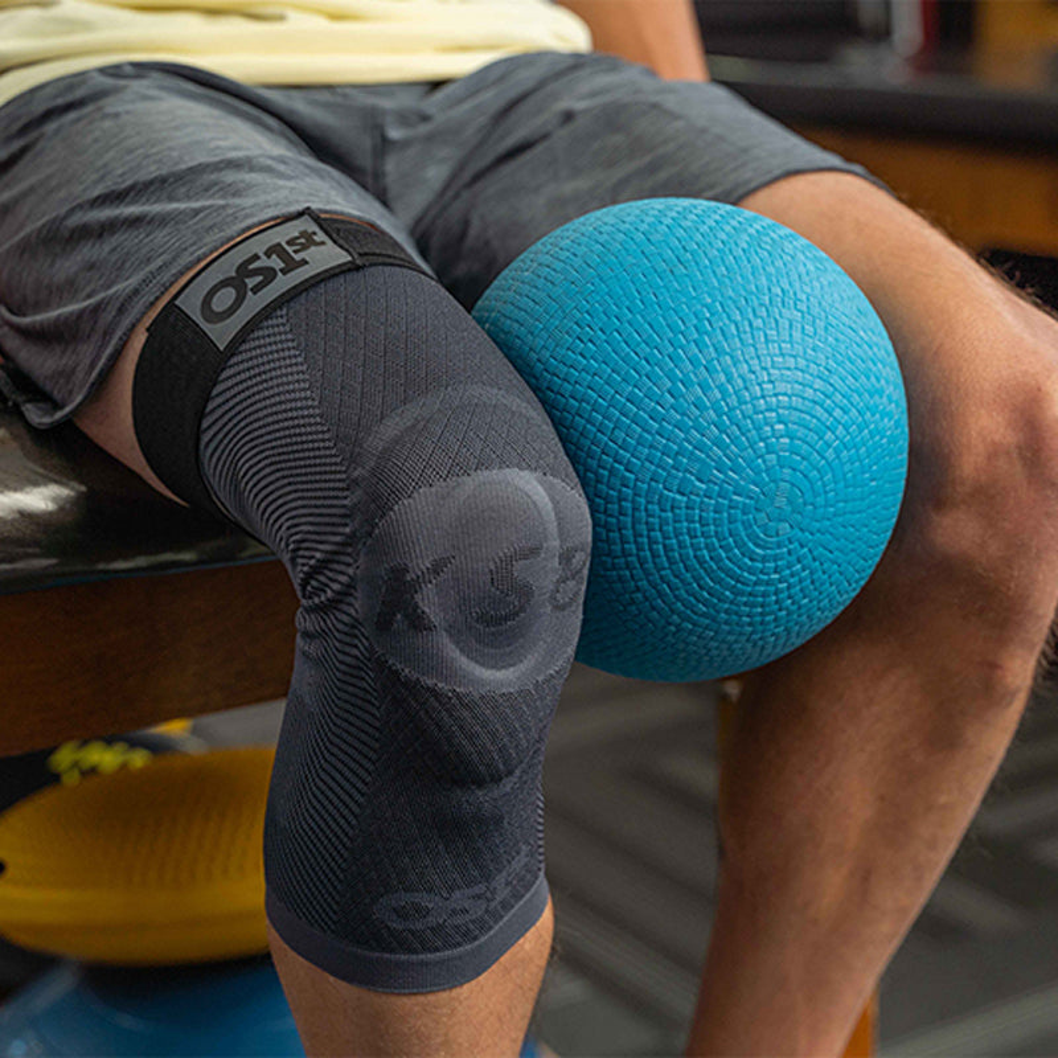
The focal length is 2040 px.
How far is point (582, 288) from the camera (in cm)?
94.6
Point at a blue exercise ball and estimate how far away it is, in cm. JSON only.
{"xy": [708, 429], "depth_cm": 90.8}
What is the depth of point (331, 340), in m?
0.877
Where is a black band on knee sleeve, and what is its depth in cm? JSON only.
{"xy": [225, 325], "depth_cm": 89.0}
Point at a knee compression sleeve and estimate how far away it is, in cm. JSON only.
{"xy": [393, 610], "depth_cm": 82.3}
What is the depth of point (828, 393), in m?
0.927
